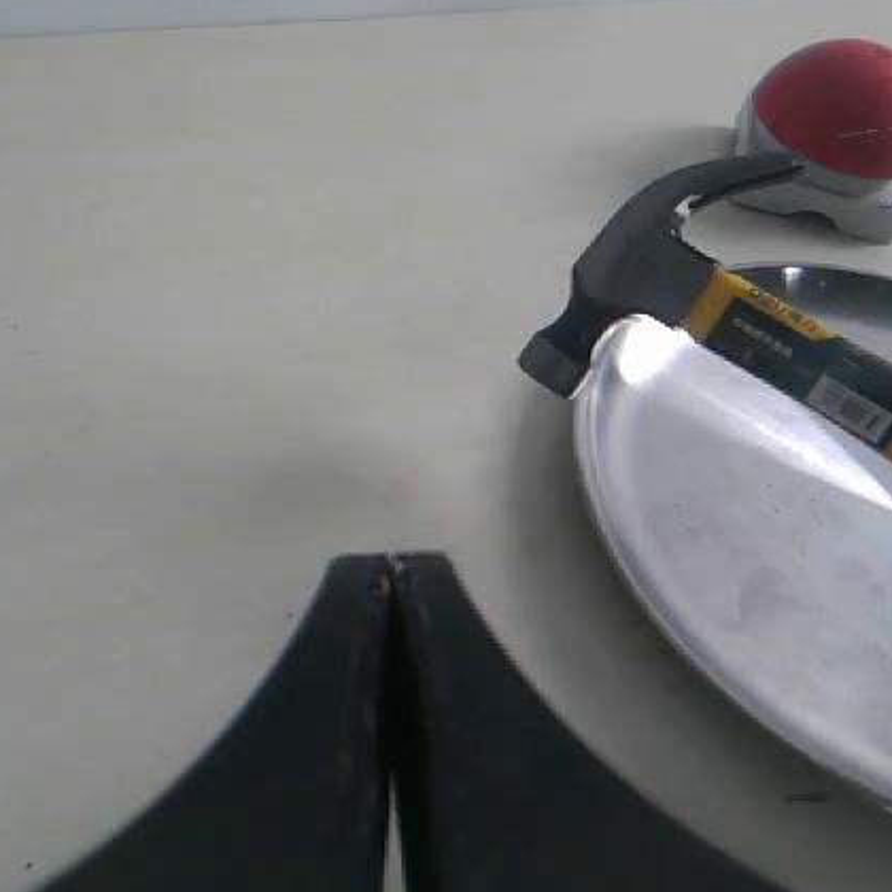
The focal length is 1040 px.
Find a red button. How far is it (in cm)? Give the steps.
Position in the image: (848, 103)
Endpoints: (836, 168), (861, 41)
Span in the image = sqrt((861 - 836)^2 + (168 - 41)^2) = 129 px
Actual span: about 6.7 cm
Depth = focal length * actual span / span in the image = 1040 * 6.7 / 129 = 54.0 cm
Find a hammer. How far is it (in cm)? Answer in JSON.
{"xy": [636, 270], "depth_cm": 30.9}
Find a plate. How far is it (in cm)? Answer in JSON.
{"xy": [859, 612], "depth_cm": 35.8}
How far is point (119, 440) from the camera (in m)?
0.38
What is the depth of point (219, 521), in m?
0.35
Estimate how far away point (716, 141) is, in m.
0.58
